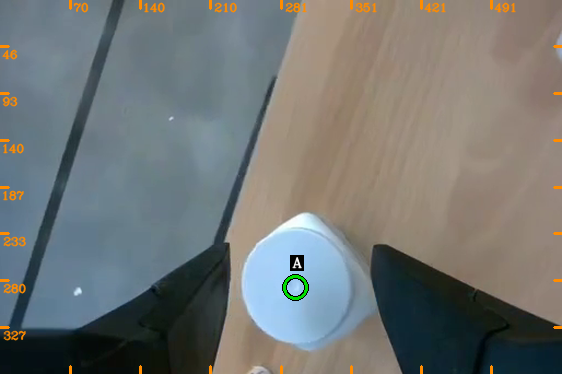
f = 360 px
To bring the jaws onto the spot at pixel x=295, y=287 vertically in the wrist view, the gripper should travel 14 millimeters down.
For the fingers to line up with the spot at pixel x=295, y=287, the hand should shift 3 millimeters left.
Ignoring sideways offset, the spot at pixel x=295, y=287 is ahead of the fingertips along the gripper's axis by 7 millimeters.
